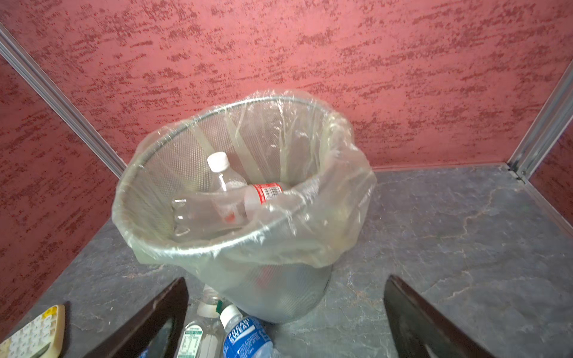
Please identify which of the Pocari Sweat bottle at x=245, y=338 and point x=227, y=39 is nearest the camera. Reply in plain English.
Measured from the camera, the closer of the Pocari Sweat bottle at x=245, y=338 and point x=227, y=39 is the Pocari Sweat bottle at x=245, y=338.
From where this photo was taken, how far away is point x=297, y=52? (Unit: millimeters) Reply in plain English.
The z-distance from the camera to point x=297, y=52 is 411mm.
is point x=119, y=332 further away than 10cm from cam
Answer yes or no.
no
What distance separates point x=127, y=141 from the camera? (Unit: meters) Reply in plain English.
Point x=127, y=141 appears at a camera distance of 0.670m.
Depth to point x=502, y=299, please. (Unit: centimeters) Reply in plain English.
In camera coordinates, point x=502, y=299 has a depth of 31.0cm.
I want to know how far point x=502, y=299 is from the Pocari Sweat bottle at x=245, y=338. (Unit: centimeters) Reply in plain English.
As the crow flies, point x=502, y=299 to the Pocari Sweat bottle at x=245, y=338 is 39.6cm.
